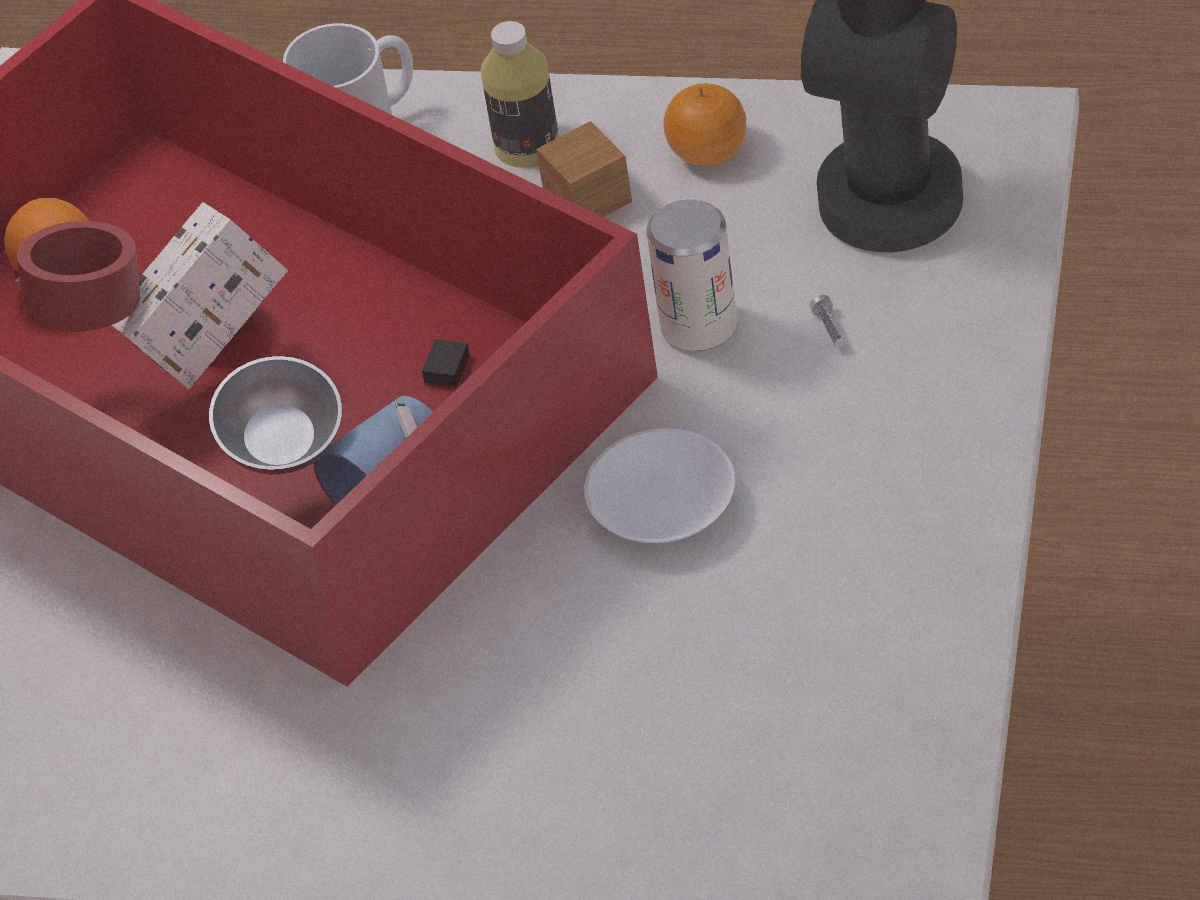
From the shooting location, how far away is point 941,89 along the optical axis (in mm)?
3307

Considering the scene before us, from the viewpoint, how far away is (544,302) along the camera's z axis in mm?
3333

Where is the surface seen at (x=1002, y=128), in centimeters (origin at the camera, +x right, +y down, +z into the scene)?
(35.4, -28.3, 347.6)

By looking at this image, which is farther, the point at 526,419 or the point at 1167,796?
the point at 1167,796

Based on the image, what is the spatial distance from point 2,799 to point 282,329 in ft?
1.728

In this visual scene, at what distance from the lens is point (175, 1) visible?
191.00 inches

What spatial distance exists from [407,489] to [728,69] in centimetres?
167.8

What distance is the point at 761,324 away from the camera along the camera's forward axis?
3.347 m

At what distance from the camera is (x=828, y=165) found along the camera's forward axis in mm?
3418

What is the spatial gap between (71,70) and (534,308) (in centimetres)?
48.0

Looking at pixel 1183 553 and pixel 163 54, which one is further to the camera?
pixel 1183 553

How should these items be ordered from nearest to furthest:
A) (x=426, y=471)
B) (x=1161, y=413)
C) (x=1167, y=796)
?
(x=426, y=471) → (x=1167, y=796) → (x=1161, y=413)

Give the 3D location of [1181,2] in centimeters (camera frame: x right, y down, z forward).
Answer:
(68.5, -52.7, 464.9)

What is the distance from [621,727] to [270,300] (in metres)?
0.582

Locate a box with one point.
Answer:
(199,294)

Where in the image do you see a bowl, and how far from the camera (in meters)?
(275, 415), 3.227 meters

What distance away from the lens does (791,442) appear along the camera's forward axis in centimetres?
325.3

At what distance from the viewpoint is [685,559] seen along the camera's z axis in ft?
10.432

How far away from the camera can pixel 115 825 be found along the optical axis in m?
3.061
